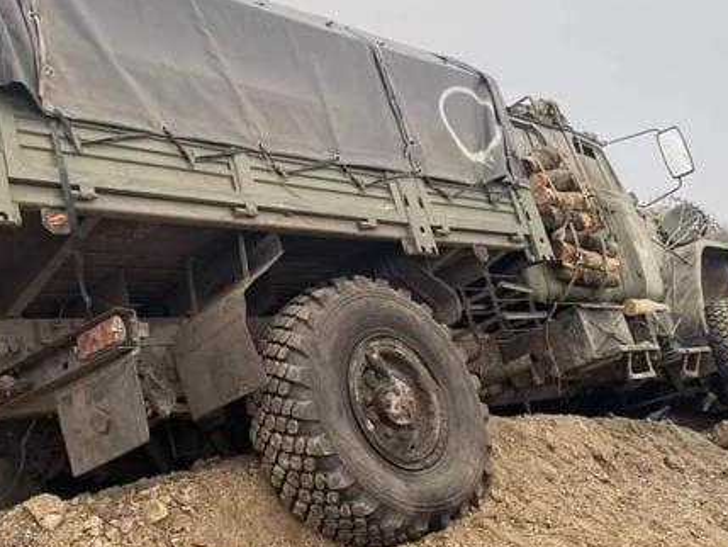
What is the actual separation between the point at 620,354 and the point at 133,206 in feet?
13.4

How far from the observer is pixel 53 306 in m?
4.33

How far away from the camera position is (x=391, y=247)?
5.18 m

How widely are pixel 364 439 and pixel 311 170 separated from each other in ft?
4.36

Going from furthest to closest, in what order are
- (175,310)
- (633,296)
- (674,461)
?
(633,296), (674,461), (175,310)

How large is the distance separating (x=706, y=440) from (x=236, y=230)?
446cm

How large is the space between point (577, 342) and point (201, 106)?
3335 mm

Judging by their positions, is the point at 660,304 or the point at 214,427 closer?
the point at 214,427

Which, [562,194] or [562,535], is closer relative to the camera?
[562,535]

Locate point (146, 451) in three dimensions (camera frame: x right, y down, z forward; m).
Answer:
(-1.21, 0.99, 5.14)

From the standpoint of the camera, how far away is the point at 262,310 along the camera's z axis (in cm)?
488

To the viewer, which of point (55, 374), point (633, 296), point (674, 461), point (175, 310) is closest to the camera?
point (55, 374)

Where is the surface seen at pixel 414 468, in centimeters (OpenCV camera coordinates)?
(24, 92, 436)

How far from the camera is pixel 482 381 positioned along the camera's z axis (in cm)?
638

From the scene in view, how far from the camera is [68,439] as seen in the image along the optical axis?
386 cm

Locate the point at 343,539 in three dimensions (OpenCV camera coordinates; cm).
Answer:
(-9, 116, 402)

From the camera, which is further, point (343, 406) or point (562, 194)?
point (562, 194)

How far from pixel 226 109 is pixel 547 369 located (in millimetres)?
3182

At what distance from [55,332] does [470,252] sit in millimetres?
2550

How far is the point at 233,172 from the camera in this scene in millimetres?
4145

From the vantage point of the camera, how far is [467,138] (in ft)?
18.8

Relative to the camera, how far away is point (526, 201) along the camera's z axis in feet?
19.9

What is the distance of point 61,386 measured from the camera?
3926 mm
